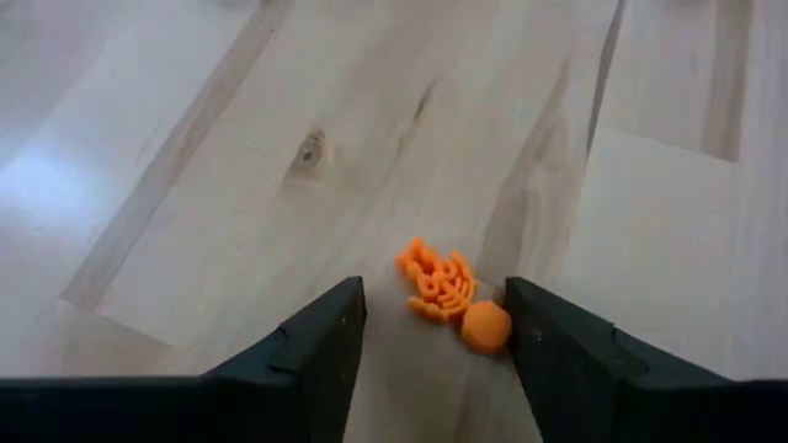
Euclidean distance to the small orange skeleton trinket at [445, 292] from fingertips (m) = 0.006
